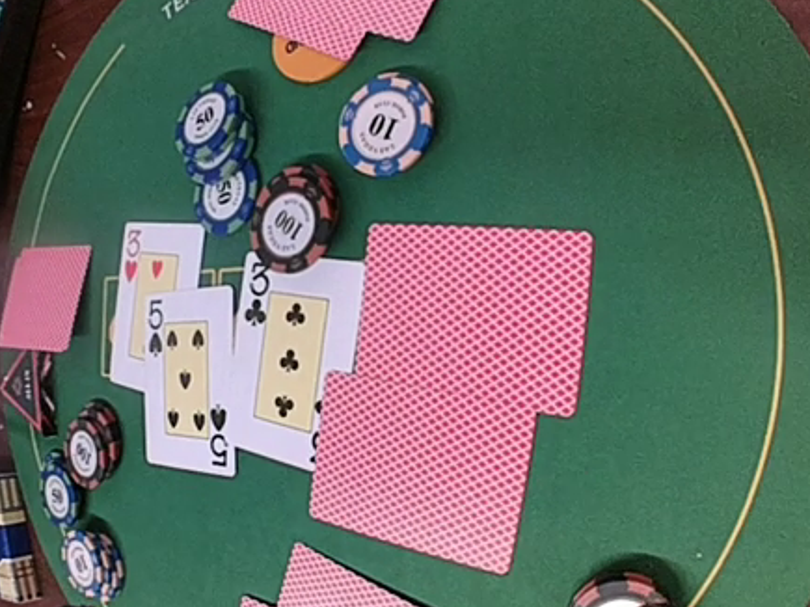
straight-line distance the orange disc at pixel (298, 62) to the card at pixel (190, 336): 5.4 inches
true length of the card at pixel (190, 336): 3.4 inches
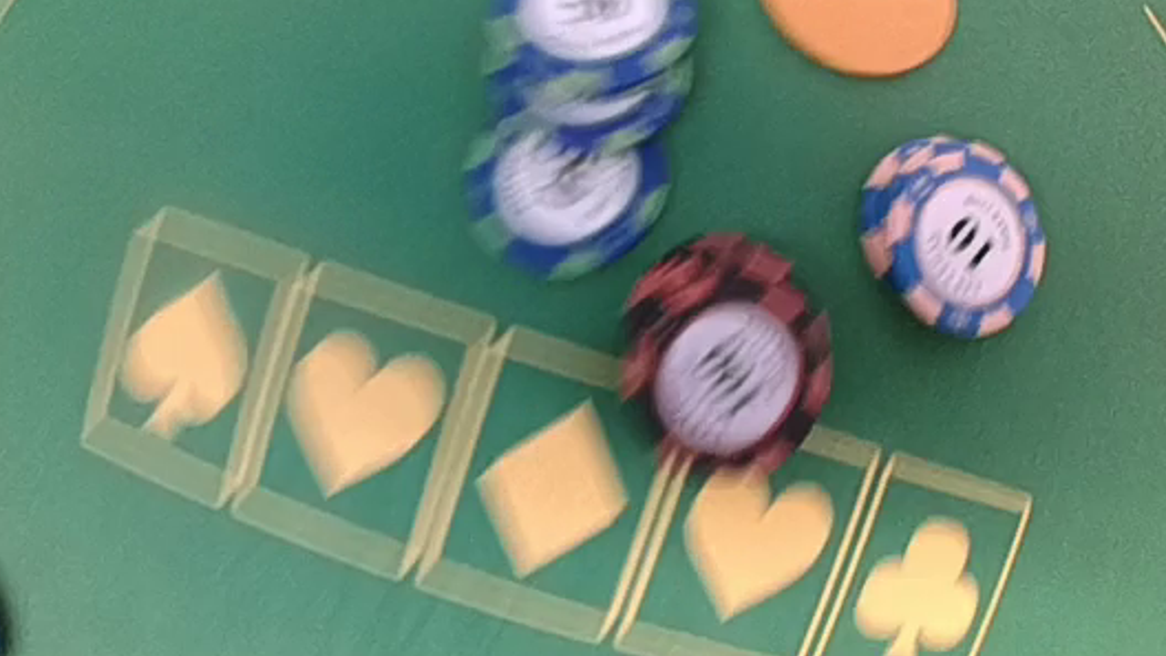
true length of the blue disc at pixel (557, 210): 1.6 inches
